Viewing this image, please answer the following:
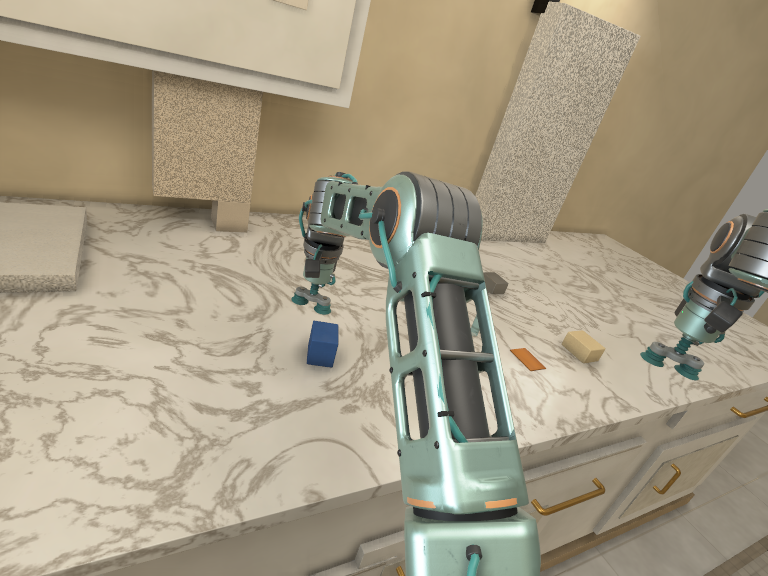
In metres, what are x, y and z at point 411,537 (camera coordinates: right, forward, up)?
(0.019, 0.314, -0.175)

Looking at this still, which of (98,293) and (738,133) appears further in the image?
(738,133)

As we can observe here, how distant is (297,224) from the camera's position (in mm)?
1663

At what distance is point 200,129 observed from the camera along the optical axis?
4.179ft

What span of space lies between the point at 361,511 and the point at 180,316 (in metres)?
0.590

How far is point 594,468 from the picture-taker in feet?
4.210

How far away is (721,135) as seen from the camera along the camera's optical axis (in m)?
2.638

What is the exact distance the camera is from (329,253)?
762 mm

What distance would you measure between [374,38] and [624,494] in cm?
183.1

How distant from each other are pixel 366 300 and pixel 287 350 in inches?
13.65

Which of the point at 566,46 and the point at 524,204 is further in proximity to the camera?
the point at 524,204

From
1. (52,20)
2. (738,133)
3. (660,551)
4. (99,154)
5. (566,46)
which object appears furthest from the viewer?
(738,133)

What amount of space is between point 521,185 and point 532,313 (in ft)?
2.274

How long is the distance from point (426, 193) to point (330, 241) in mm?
385

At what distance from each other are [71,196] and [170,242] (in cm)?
37.4

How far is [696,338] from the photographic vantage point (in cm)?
59.2

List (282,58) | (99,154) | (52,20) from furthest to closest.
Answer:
(99,154) > (282,58) > (52,20)

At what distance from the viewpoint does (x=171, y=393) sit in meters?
0.841

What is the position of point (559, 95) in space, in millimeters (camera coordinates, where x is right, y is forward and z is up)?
(695, 1775, 762)

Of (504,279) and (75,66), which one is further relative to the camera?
(504,279)

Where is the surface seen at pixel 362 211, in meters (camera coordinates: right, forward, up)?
(-0.024, 0.500, 0.085)

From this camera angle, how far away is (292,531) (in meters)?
0.834

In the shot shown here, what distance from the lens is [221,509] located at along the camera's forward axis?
0.675 metres
